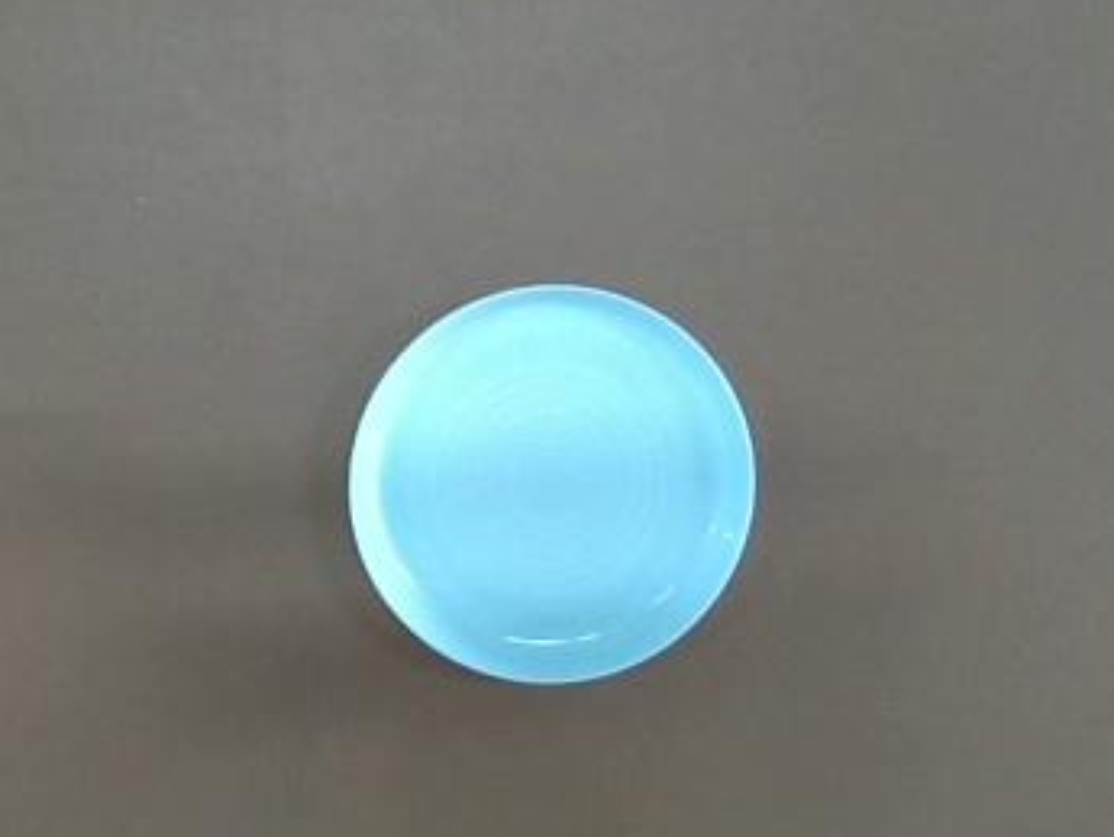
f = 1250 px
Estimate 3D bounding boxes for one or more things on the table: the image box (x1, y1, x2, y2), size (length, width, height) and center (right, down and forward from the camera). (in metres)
light blue plate: [349, 284, 756, 685], [0.179, 0.177, 0.017], [-0.004, 0.030, 0.580] m

